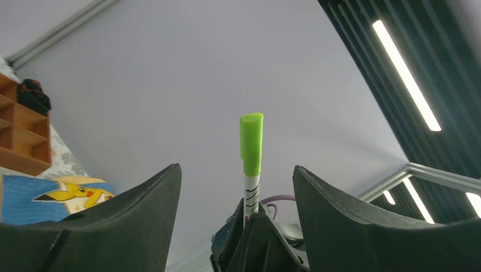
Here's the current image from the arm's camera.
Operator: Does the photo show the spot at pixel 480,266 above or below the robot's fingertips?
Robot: below
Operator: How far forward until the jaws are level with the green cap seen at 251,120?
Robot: 0.3 in
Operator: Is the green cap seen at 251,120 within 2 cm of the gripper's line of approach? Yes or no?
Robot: no
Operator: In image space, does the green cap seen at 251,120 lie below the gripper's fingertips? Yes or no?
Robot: no
